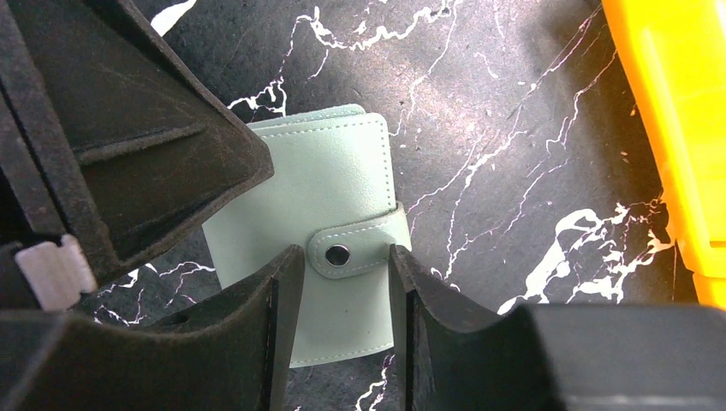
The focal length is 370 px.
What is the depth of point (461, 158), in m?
0.160
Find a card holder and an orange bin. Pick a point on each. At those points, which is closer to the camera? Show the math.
Card holder: pixel (326, 209), depth ~ 15.1 cm
Orange bin: pixel (669, 32), depth ~ 11.5 cm
Compare the depths: 11.5 < 15.1
Closer: orange bin
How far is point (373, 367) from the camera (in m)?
0.189
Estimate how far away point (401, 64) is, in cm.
14.7
